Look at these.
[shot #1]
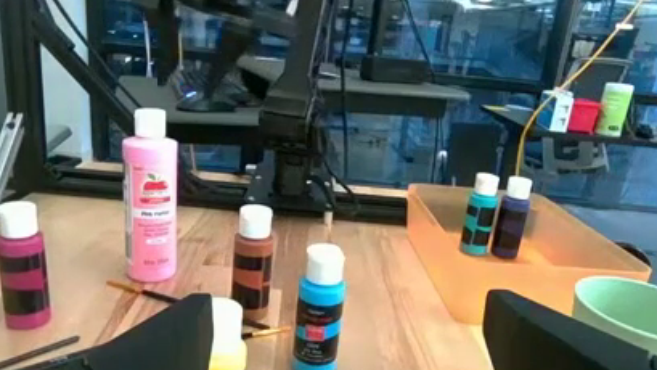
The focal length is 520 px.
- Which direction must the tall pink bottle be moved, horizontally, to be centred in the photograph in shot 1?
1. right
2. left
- 1. right
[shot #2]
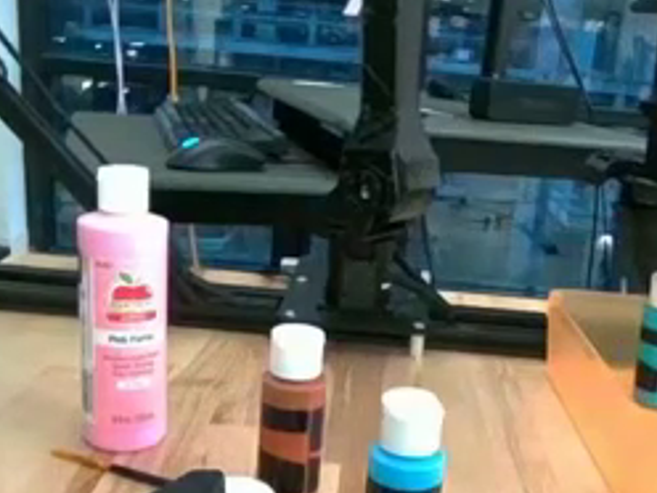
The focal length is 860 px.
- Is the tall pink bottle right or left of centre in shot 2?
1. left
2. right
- 1. left
